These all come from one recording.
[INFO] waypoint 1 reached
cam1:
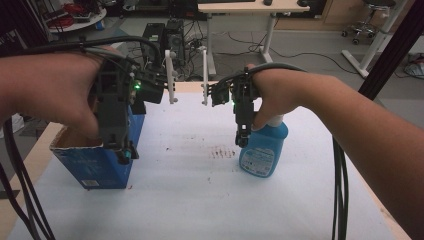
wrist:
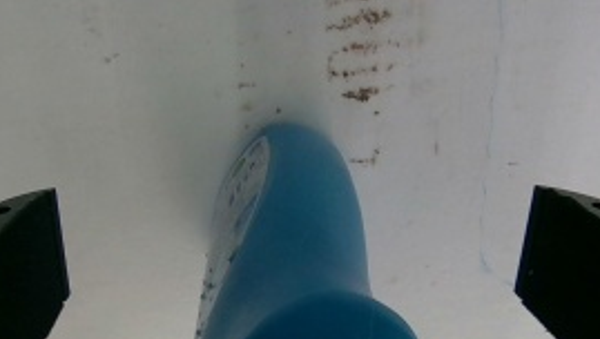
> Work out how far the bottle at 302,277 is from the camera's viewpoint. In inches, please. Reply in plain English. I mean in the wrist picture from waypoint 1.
Approximately 4.6 in.
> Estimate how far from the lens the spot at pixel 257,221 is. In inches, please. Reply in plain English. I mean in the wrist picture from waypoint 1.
The depth is 6.0 in.
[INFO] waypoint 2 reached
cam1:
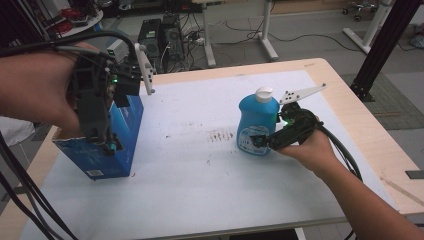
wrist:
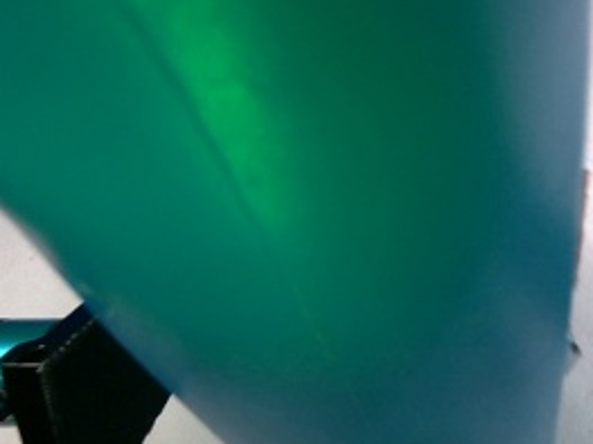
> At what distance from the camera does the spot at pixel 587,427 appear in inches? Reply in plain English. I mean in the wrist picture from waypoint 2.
The camera is 4.8 in from the spot at pixel 587,427.
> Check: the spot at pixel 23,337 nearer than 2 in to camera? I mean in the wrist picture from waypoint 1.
No
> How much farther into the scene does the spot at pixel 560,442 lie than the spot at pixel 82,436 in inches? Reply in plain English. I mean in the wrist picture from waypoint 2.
About 1.9 in.
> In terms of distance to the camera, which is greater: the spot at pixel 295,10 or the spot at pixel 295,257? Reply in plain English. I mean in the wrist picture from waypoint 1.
I'd go with the spot at pixel 295,10.
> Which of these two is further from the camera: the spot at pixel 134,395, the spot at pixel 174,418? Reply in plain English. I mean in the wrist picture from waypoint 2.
The spot at pixel 174,418 is the farther one.
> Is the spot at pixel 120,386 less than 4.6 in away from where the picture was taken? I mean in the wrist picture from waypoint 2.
Yes
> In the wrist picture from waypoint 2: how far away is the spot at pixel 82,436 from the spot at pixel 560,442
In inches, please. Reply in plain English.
It comes to 4.4 in.
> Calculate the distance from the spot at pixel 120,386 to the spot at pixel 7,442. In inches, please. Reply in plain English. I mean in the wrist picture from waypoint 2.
About 5.5 in, straight-line.
